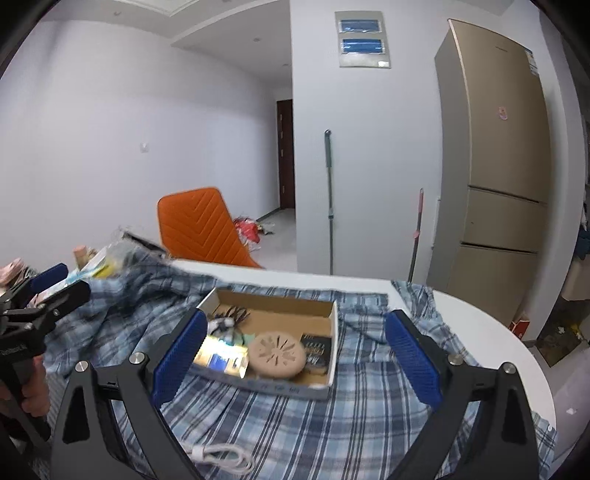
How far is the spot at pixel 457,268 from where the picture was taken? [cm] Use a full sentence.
The camera depth at the spot at pixel 457,268 is 84.0 centimetres.
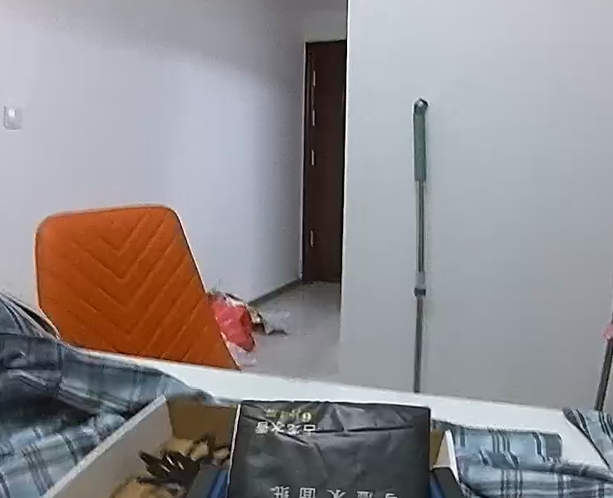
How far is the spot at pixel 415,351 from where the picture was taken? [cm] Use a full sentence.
The camera depth at the spot at pixel 415,351 is 147.4 centimetres.
